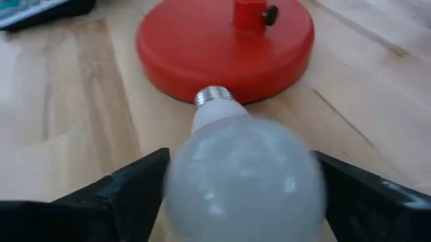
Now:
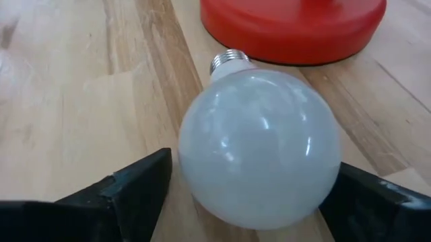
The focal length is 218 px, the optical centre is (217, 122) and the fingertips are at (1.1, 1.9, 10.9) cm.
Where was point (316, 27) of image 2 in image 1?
[255, 65]
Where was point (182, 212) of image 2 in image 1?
out of view
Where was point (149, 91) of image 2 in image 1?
[84, 153]
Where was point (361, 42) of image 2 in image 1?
[299, 70]
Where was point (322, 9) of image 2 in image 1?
[259, 48]
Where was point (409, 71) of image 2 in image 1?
[344, 95]
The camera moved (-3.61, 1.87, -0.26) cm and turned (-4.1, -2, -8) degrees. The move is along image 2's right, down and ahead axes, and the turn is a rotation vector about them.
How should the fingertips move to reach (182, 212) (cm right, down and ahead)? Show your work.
In image 1: out of view, so can't triangulate
Estimated depth ~ 9.9 cm
Right of the camera = (x - centre x) * depth / focal length = (182 - 217) * 9.9 / 218 = -1.6 cm
Down from the camera = (y - centre y) * depth / focal length = (212 - 122) * 9.9 / 218 = 4.1 cm
From the fingertips = (right, down, depth) - fingertips = (-1.6, 4.1, 9.9) - (1.1, 1.9, 10.9) = (-2.7, 2.2, -1.0) cm
Between the fingers? maybe
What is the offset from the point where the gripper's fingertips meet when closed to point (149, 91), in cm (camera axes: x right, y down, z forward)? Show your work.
In image 1: (84, 153)
Lens distortion: small
With the camera's turn undone = (84, 153) rotated by (4.1, 2, 8) degrees = (93, 119)
Shift in x = 93 - 149 = -56 px
Pixels from centre = 93 - 217 = -124 px
Depth = (focal length * move right - pixels from centre * move ahead) / shift = (218 * (-3.61) - (-124) * (-0.26)) / (-56) = (-786.98 - 32.24) / (-56) = -819.22 / (-56) = 14.6 cm
Right of the camera = (x - centre x) * depth / focal length = (149 - 217) * 14.6 / 218 = -4.6 cm
Down from the camera = (y - centre y) * depth / focal length = (91 - 122) * 14.6 / 218 = -2.1 cm
From the fingertips = (right, down, depth) - fingertips = (-4.6, -2.1, 14.6) - (1.1, 1.9, 10.9) = (-5.7, -4.0, 3.7) cm
Between the fingers? no
